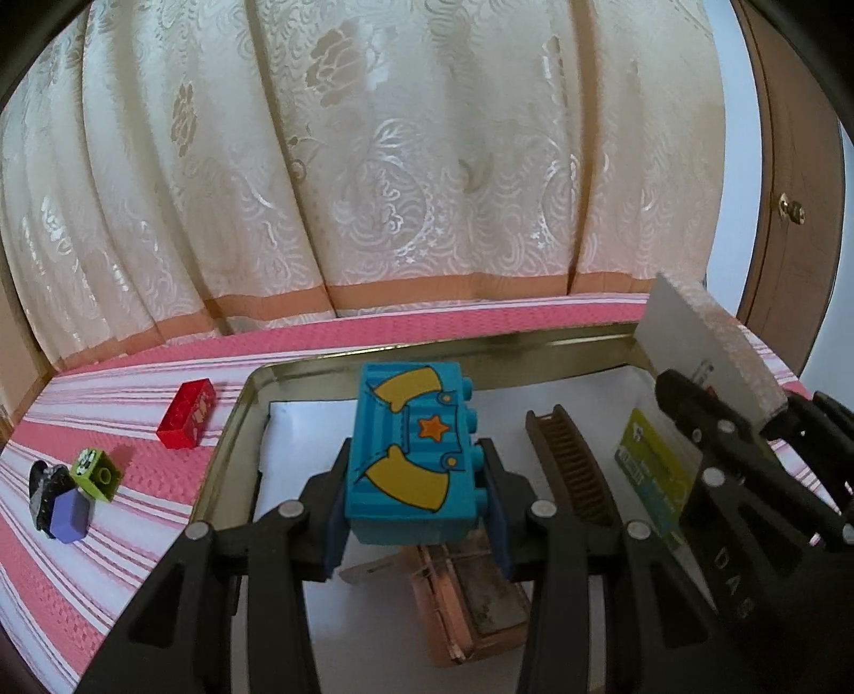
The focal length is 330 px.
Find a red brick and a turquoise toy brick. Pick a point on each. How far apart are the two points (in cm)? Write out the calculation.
Red brick: pixel (185, 415), depth: about 20.6 cm
Turquoise toy brick: pixel (411, 455), depth: about 9.8 cm
Gap across the image: about 17.9 cm
Depth gap = 20.6 - 9.8 = 10.8 cm
Straight-line distance = sqrt(gap across the image^2 + depth gap^2) = sqrt(17.9^2 + 10.8^2) = 20.9 cm
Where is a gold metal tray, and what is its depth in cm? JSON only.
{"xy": [479, 346], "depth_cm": 20.6}
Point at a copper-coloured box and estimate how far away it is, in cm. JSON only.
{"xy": [471, 598], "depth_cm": 9.2}
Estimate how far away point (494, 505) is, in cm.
8.5
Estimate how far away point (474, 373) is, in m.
0.216
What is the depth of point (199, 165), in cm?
23.1
